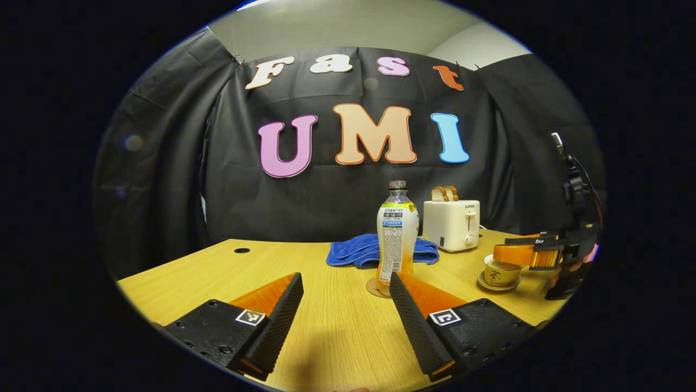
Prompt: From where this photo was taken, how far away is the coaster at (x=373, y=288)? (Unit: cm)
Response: It's 28.7 cm away.

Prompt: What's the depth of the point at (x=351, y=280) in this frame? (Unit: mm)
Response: That's 330 mm.

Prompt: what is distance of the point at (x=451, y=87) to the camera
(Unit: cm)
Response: Roughly 77.6 cm.

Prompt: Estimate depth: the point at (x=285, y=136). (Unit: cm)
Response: Close to 80.9 cm.

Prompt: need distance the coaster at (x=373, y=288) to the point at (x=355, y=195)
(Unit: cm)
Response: It's about 56.9 cm.

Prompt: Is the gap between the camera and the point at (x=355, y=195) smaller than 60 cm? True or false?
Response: False.

